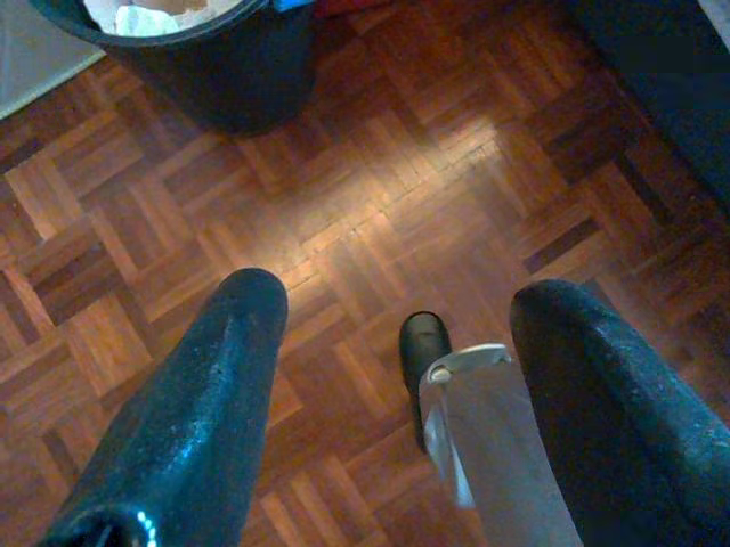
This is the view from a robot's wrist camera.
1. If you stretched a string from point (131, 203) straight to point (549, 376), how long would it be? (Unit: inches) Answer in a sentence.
The vector from point (131, 203) to point (549, 376) has a length of 28.6 inches.
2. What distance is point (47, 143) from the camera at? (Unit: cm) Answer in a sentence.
From the viewpoint of this photo, point (47, 143) is 71.1 centimetres away.
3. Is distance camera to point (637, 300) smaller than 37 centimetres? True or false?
False
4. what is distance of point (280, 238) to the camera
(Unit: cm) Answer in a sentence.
Point (280, 238) appears at a camera distance of 67.3 centimetres.
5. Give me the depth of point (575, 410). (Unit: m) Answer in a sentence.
The z-distance from the camera to point (575, 410) is 0.075 metres.
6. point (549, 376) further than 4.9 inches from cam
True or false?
False
